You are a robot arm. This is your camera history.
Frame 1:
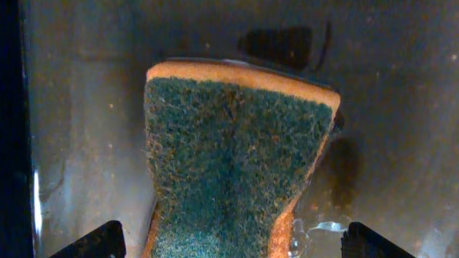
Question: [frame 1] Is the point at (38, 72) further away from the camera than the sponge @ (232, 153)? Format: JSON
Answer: {"estimate": true}

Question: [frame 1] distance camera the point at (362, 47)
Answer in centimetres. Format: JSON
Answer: {"estimate_cm": 9}

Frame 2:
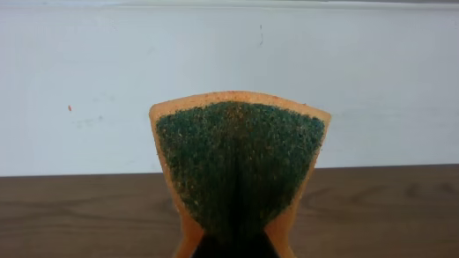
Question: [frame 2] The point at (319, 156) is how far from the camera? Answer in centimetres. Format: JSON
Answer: {"estimate_cm": 64}

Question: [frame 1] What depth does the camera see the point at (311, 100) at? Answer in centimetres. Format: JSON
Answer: {"estimate_cm": 7}

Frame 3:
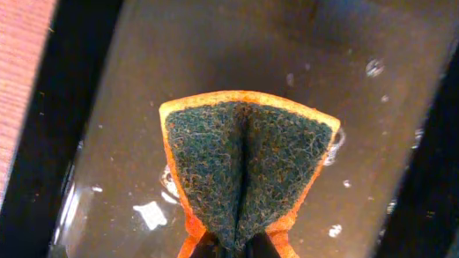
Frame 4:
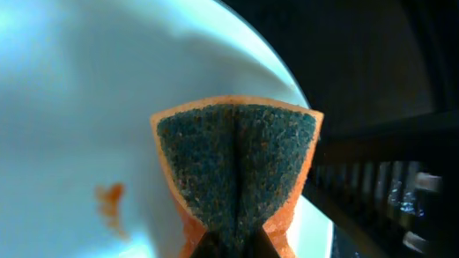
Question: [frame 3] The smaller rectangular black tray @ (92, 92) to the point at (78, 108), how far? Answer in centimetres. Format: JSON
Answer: {"estimate_cm": 1}

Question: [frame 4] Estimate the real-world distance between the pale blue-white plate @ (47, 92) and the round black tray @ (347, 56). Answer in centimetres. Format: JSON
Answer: {"estimate_cm": 15}

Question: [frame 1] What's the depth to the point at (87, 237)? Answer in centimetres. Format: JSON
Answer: {"estimate_cm": 8}

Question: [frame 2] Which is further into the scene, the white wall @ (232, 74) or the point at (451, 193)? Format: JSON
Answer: {"estimate": "point at (451, 193)"}

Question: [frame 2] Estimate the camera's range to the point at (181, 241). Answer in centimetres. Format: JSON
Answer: {"estimate_cm": 48}

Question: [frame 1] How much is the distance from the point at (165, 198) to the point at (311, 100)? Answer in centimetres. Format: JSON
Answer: {"estimate_cm": 5}

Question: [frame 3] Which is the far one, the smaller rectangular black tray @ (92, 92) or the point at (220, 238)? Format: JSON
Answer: {"estimate": "smaller rectangular black tray @ (92, 92)"}

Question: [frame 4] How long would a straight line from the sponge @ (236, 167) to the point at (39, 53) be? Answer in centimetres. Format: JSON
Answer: {"estimate_cm": 8}

